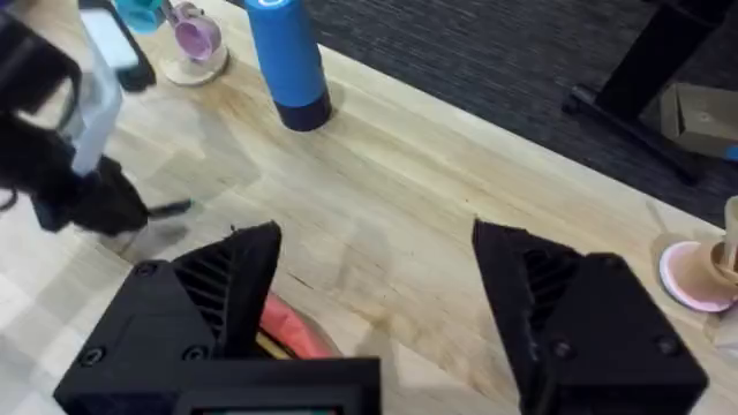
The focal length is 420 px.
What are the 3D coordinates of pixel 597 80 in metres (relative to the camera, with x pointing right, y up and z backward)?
(0.885, 0.482, -1.668)

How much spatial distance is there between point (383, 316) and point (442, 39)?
1565 mm

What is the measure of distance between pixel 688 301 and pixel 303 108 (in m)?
0.500

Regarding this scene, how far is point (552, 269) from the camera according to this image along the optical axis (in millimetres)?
143

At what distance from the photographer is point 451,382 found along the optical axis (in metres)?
0.451

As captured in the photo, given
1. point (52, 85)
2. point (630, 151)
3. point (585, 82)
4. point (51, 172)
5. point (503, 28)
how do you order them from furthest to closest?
point (503, 28)
point (585, 82)
point (630, 151)
point (51, 172)
point (52, 85)

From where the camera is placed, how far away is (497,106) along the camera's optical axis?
163.6 cm

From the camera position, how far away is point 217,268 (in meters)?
0.148

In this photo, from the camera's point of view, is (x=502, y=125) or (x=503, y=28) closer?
(x=502, y=125)

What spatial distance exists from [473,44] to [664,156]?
834mm

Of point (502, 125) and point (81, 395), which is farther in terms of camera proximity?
point (502, 125)

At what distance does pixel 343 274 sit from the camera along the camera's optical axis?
50.3 centimetres

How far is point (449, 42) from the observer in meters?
1.779

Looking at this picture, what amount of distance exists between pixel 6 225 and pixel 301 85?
0.425 m

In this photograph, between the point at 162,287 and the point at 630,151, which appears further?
the point at 630,151

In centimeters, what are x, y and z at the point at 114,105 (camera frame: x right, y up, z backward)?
(-22.1, 8.2, -35.9)

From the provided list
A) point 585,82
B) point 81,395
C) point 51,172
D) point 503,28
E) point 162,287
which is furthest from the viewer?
point 503,28

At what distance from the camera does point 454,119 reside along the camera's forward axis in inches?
23.11

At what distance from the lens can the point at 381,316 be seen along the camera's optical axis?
1.580 feet

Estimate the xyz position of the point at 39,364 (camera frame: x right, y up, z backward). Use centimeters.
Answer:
(-37.6, -18.4, -47.4)

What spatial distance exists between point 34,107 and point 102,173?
92mm

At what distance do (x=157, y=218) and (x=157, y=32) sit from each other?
1.108 feet

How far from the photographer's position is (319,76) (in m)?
0.521
